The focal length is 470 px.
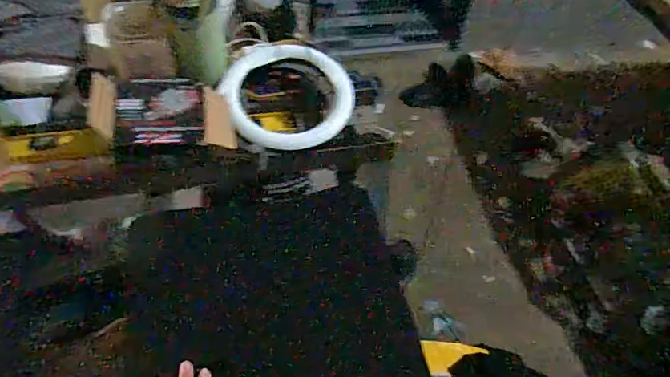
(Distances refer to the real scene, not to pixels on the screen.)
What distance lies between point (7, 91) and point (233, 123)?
41.8 centimetres

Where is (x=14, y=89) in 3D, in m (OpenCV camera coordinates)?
(-0.582, -0.180, 0.846)

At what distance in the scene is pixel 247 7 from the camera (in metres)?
1.10

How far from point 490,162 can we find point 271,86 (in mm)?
454

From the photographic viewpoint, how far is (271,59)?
939 mm

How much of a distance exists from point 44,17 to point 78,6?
0.08 m

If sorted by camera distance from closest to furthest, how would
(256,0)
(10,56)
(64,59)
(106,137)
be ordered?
(106,137) → (10,56) → (64,59) → (256,0)

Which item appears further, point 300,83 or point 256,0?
point 256,0

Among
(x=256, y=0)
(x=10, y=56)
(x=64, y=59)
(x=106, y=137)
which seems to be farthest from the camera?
(x=256, y=0)

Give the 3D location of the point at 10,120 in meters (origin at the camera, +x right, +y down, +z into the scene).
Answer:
(-0.580, -0.121, 0.831)

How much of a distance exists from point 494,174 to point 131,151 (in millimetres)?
595

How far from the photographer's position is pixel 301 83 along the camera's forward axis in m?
0.96

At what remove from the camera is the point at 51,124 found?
0.89 meters

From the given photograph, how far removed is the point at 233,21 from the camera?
1085mm

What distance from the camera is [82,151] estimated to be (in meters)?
0.71

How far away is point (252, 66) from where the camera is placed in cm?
91.6

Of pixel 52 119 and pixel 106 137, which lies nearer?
pixel 106 137

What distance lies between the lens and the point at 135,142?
0.75 m

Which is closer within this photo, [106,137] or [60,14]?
[106,137]

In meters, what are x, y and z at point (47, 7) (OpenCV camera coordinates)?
(-0.566, -0.356, 0.918)

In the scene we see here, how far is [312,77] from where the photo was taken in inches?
37.61

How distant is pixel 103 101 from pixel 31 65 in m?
0.26
